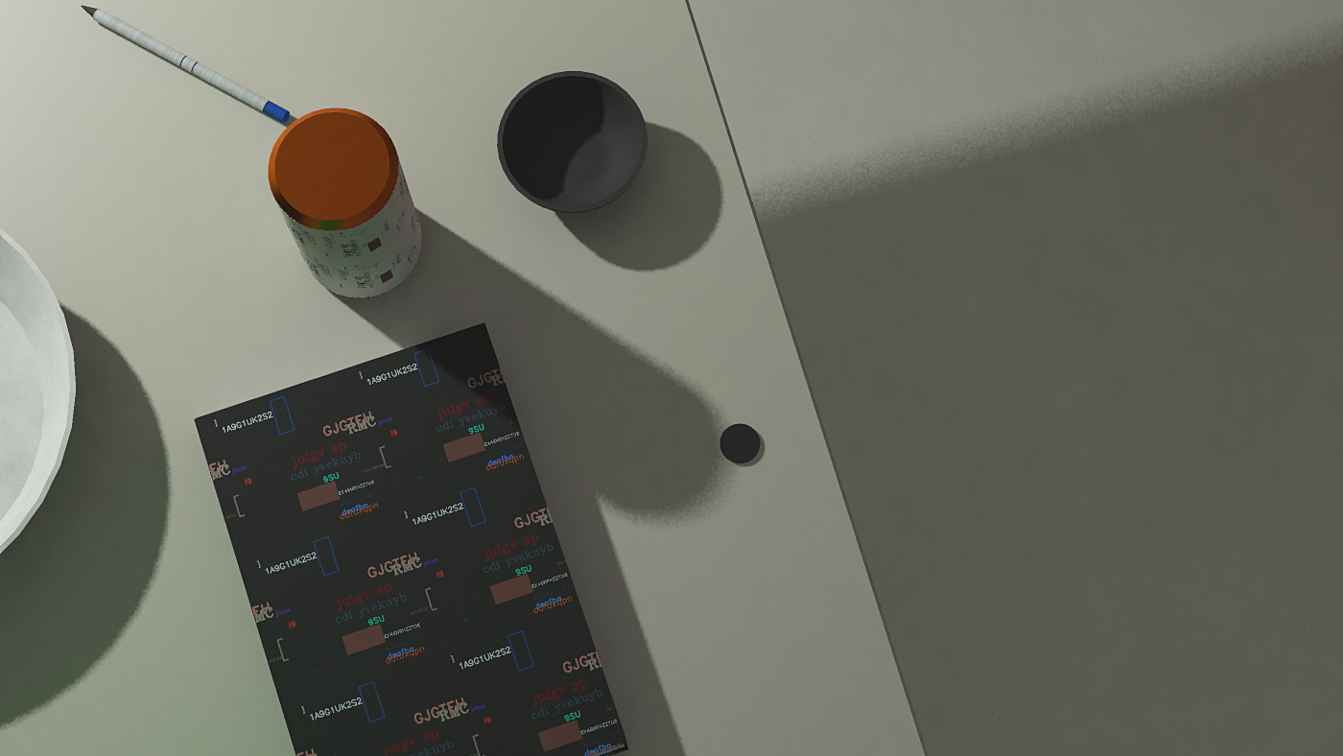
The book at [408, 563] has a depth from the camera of 1.27 metres.
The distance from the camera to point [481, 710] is 1.25 metres.
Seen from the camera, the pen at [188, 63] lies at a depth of 1.37 metres.
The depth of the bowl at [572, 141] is 1.36 metres.
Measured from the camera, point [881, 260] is 2.22 metres away.
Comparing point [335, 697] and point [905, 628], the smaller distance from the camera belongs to point [335, 697].
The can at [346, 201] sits 1.23 metres from the camera.
